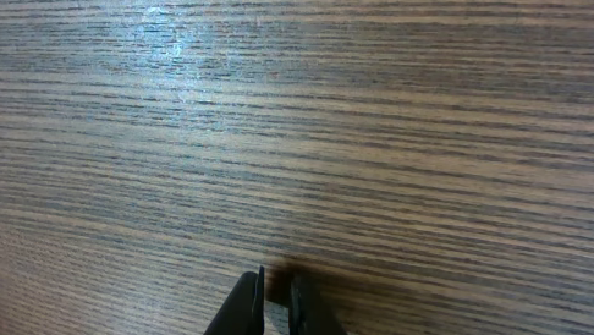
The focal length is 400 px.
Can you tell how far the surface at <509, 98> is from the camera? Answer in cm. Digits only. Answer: 7.9
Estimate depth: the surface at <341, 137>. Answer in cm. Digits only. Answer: 8.9
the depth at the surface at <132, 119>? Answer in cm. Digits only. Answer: 10.3
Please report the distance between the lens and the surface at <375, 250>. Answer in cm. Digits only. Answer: 9.2
